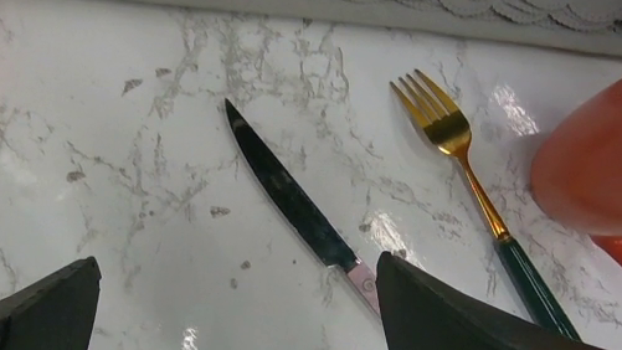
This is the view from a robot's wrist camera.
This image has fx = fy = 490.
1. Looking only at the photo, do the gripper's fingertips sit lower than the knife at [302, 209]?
yes
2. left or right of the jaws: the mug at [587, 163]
right
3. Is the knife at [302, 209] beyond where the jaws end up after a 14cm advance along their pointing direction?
no
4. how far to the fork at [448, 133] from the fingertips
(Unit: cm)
18.1cm
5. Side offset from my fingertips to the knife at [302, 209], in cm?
3.6cm to the right
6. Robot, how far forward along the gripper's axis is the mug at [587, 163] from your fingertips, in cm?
7.8cm
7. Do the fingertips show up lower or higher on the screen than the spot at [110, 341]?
higher
